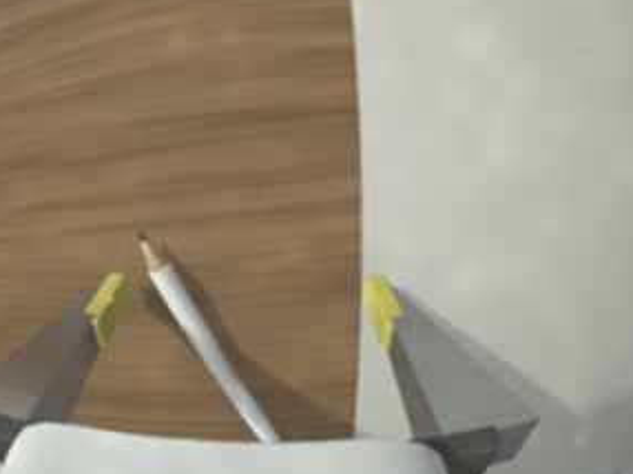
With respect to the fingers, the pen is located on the left.
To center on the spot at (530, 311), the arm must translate right.
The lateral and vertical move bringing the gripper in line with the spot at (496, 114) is 9 cm right and 6 cm up.
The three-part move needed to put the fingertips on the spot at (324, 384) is 3 cm right, 5 cm down and 1 cm forward.
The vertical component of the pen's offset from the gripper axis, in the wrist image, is 2 cm down.
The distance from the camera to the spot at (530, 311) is 15 cm.
